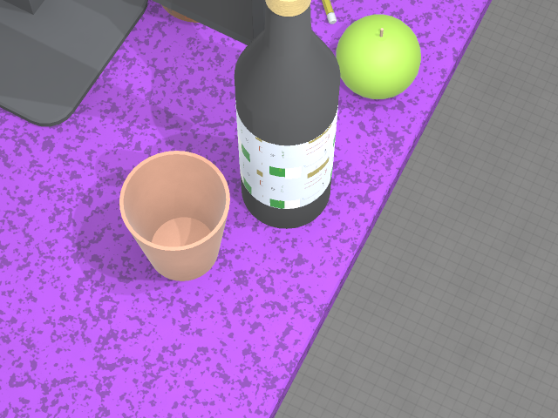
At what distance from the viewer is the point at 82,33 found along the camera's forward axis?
111.4 centimetres

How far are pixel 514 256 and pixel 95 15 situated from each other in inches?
43.08

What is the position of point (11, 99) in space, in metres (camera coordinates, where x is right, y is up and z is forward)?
(-0.232, 0.095, 1.086)

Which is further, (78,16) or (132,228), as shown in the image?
(78,16)

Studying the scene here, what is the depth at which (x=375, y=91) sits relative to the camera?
1.058 meters

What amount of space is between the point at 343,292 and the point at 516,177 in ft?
1.181

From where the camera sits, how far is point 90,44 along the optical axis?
1109 mm

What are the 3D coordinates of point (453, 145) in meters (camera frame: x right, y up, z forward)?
(0.296, 0.107, 2.120)

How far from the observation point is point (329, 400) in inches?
76.16

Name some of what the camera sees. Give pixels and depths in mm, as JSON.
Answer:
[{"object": "bottle", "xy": [286, 117], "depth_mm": 874}]

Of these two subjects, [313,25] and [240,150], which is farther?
[313,25]

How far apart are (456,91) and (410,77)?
1.126m

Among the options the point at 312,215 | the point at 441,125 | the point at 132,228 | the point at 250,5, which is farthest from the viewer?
the point at 441,125

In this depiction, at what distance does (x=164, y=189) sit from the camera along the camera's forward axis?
1005 millimetres

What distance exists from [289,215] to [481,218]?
3.583 feet

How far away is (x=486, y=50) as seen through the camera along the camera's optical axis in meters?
2.198

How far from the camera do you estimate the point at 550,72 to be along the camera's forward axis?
7.152 ft

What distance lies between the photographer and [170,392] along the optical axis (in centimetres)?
98.7
